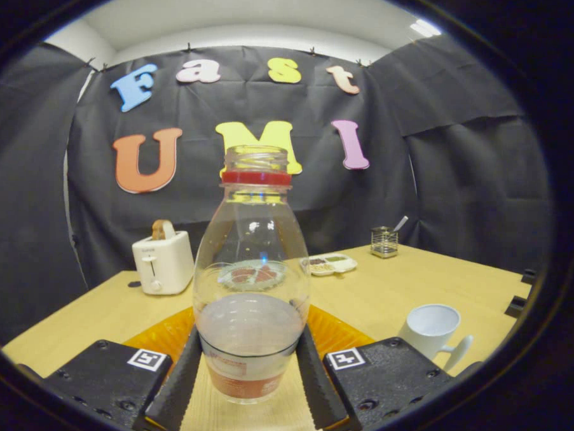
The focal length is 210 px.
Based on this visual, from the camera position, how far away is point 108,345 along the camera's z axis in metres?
0.05

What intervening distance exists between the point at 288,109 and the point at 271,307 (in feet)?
3.48

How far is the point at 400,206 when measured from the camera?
106.5 cm

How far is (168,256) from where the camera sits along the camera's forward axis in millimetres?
438

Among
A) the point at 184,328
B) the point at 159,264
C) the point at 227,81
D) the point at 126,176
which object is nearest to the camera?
the point at 184,328

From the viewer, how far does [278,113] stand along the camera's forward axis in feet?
2.96

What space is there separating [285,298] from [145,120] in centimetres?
103.6

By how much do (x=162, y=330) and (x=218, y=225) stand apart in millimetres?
79

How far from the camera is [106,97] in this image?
59.8 cm

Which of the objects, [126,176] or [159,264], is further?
[126,176]

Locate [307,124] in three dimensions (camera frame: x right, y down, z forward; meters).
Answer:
(0.121, -0.510, 0.936)

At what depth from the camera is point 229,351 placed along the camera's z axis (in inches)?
3.01

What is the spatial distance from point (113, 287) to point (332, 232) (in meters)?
0.89

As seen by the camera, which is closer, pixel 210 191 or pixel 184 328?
pixel 184 328

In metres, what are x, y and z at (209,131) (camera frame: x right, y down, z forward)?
(-0.317, -0.424, 0.790)

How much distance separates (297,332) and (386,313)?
341 millimetres

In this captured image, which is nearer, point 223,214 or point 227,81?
point 223,214

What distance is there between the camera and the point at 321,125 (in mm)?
954

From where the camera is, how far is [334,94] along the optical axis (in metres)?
1.00

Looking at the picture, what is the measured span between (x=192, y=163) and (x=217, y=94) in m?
0.45

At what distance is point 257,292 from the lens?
80 millimetres

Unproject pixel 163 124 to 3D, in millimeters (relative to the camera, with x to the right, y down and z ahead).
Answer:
(-525, -481, 725)

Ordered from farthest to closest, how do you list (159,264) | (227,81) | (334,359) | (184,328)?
(227,81) > (159,264) > (184,328) > (334,359)
